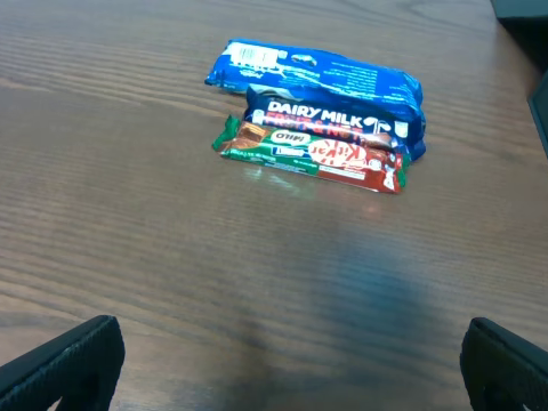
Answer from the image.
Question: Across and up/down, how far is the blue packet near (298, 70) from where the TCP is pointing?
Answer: To center the blue packet near (298, 70) on the tool axis, the gripper moves 0.7 centimeters right and 4.0 centimeters up.

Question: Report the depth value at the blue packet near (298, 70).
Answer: Along the camera's viewing axis, the blue packet near (298, 70) is 28.9 centimeters out.

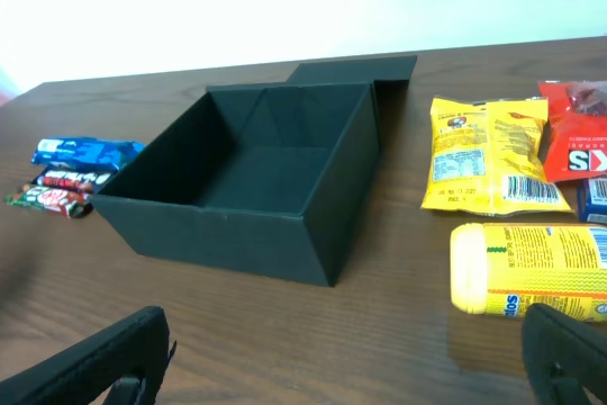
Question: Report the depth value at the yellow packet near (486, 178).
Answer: Along the camera's viewing axis, the yellow packet near (486, 178) is 29.0 centimeters out.

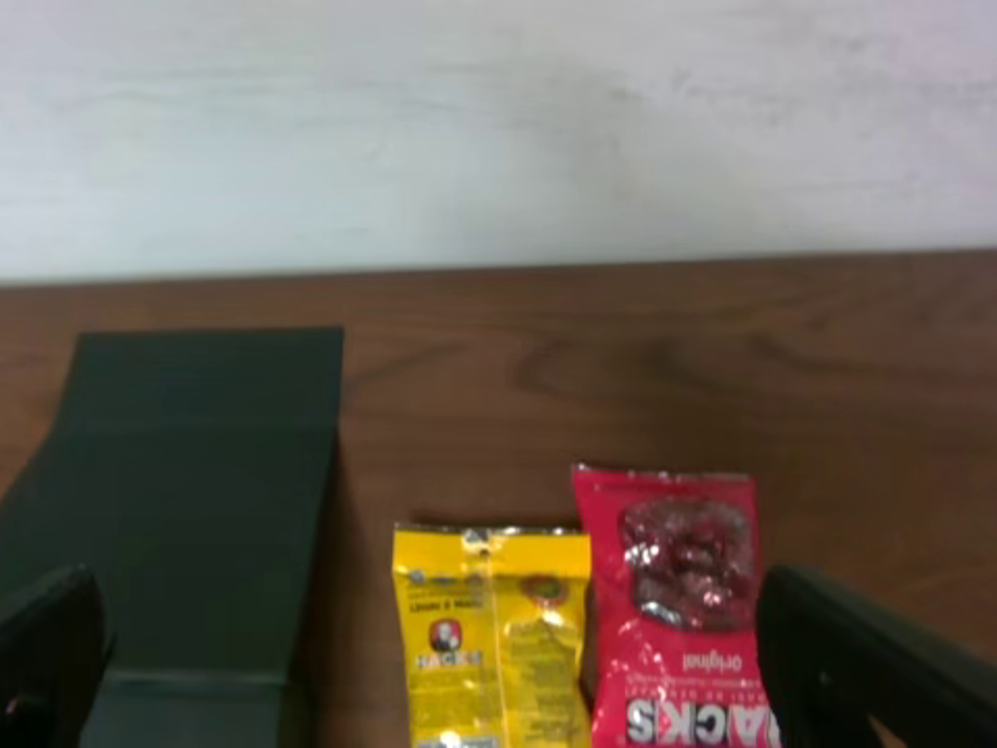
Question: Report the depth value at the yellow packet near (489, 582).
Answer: Along the camera's viewing axis, the yellow packet near (489, 582) is 37.9 centimeters out.

